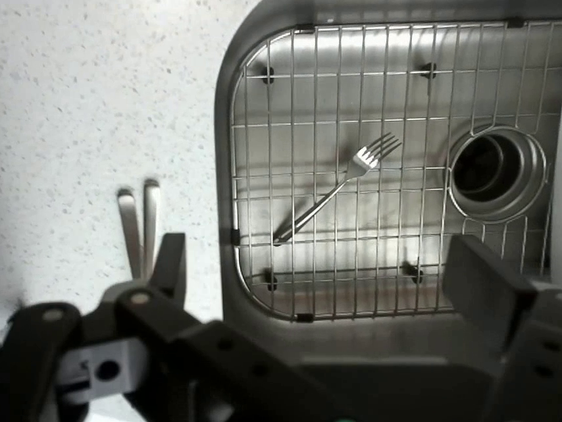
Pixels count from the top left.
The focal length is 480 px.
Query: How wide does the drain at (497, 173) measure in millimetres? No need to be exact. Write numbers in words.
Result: One hundred fifteen millimetres.
